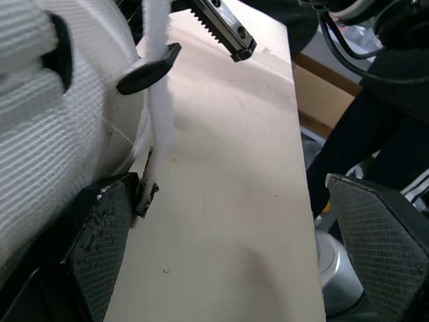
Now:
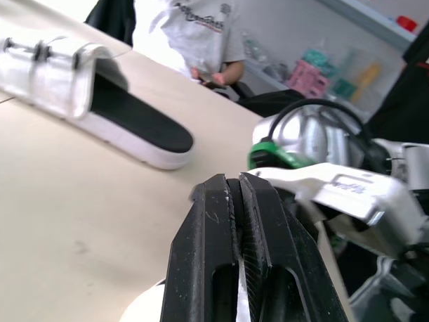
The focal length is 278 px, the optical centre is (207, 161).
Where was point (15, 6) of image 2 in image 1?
out of view
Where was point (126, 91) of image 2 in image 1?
out of view
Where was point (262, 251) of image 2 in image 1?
on the gripper
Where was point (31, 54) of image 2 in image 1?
out of view
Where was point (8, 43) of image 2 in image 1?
out of view
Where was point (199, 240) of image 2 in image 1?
on the gripper
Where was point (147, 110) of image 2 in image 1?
out of view
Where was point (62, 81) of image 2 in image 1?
out of view
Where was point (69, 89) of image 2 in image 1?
out of view
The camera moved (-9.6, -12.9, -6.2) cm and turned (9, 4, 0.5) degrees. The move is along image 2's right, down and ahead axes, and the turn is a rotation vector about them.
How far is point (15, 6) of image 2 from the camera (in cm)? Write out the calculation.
In image 1: out of view, so can't triangulate
Estimated depth ≈ 41.6 cm
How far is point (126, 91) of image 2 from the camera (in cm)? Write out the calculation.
In image 1: out of view, so can't triangulate
Estimated depth ≈ 31.6 cm
